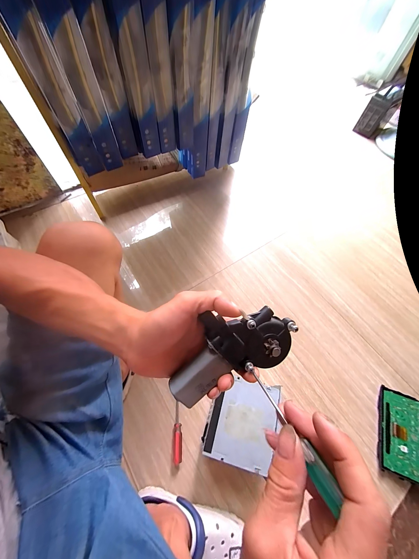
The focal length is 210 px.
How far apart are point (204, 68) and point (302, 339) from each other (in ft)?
2.767

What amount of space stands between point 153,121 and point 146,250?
1.393 ft

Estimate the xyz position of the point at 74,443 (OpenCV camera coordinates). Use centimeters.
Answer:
(-21.8, 26.5, 33.4)

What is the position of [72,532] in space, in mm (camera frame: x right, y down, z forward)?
(-185, 340, 278)

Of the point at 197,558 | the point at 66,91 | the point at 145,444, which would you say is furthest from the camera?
the point at 145,444

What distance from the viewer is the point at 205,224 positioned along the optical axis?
0.913 metres

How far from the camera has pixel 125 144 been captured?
2.063ft

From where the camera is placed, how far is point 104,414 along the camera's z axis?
36.5 centimetres

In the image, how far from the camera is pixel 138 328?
0.663 ft

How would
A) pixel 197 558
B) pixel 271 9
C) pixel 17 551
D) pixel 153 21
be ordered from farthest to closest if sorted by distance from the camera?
pixel 271 9
pixel 153 21
pixel 197 558
pixel 17 551

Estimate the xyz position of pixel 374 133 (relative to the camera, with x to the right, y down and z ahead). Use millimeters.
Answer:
(979, -867, 1229)

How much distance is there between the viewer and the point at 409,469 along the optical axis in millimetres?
502

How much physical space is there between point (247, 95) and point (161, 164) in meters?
0.402

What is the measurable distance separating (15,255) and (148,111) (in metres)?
0.542

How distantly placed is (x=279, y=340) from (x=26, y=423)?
1.316ft

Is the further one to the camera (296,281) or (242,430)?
(296,281)

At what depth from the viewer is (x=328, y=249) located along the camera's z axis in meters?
0.856

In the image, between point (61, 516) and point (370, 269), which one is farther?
point (370, 269)

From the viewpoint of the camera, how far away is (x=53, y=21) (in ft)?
1.268

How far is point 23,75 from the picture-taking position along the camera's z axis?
44.5cm

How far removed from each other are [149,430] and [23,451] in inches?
12.88

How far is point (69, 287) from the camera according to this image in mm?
246

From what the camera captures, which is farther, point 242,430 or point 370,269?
point 370,269
